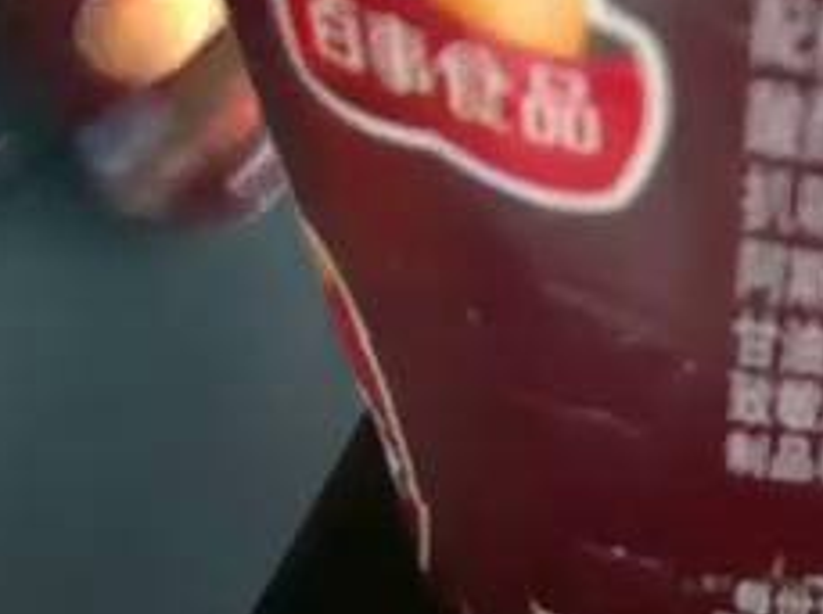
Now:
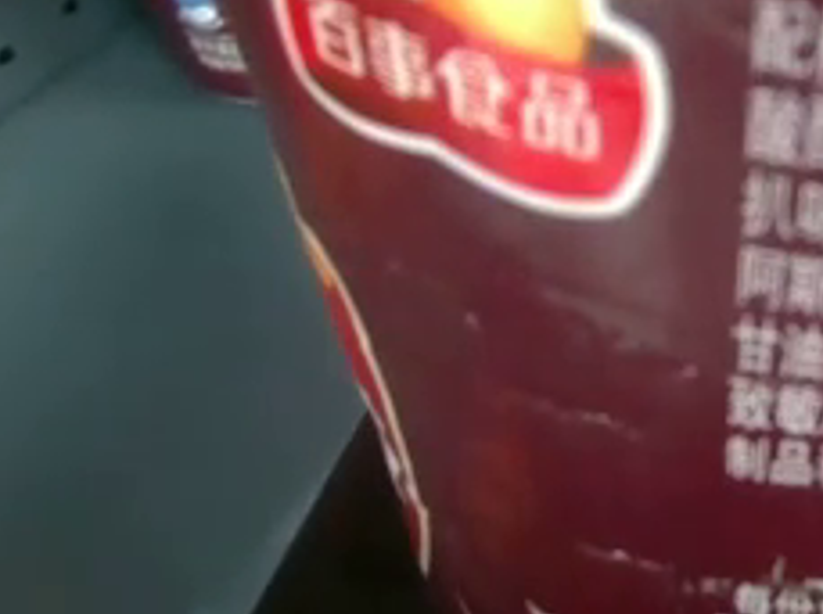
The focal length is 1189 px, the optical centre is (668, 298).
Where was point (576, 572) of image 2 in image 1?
on the gripper
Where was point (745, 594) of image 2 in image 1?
on the gripper
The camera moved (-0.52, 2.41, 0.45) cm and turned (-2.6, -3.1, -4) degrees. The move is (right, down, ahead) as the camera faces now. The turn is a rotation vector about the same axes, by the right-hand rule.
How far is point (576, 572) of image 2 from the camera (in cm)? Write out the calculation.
Same point in image 1: it moves with the camera, so can't triangulate
Estimated depth: about 5.6 cm
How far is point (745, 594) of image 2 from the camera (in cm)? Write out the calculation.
Same point in image 1: it moves with the camera, so can't triangulate
Estimated depth: about 5.3 cm
